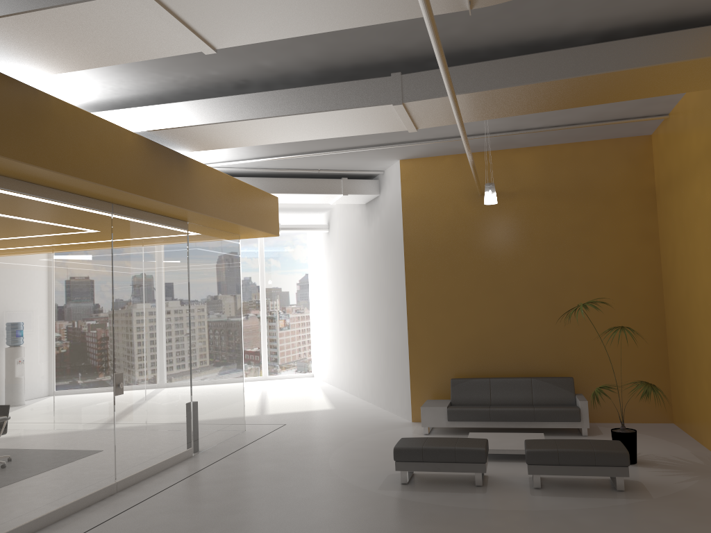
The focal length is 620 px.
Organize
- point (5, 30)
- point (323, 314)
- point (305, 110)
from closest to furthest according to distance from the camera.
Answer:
point (5, 30) → point (305, 110) → point (323, 314)

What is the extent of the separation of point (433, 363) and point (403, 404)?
1.03 meters

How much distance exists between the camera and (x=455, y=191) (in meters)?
10.4

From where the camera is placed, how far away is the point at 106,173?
6.26m

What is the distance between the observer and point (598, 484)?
21.2ft

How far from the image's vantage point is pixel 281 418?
36.9ft

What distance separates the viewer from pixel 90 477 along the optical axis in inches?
257

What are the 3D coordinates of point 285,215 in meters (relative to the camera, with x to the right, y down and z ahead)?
(-1.85, -1.35, 16.34)

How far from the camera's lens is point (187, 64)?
20.5 feet

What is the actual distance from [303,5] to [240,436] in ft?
23.8

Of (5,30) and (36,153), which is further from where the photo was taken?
(36,153)

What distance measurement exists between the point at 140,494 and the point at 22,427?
66.4 inches

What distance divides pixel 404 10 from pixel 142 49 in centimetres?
214

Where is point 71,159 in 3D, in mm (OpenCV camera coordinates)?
(-2661, -1004, 5762)

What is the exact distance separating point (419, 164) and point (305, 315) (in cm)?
866

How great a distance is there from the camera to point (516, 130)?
9158 millimetres

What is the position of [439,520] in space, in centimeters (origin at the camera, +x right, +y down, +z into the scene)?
(76, 230, 558)

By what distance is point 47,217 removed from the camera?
6.12 meters

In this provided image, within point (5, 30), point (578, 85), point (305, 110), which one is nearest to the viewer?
point (5, 30)

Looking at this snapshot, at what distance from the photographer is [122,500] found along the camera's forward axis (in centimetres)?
662

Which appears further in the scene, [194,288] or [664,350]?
[664,350]

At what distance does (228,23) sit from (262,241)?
1356 cm

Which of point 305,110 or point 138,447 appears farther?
point 138,447
